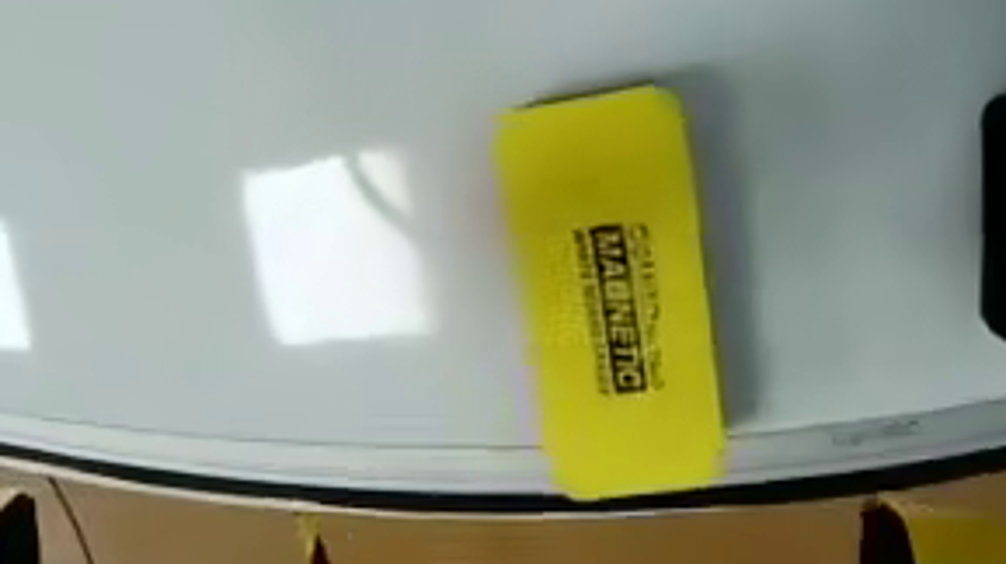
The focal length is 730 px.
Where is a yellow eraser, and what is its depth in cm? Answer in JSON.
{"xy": [596, 175], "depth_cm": 17.8}
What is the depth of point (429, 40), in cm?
21.1
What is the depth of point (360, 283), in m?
0.23
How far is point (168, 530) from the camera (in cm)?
136.0
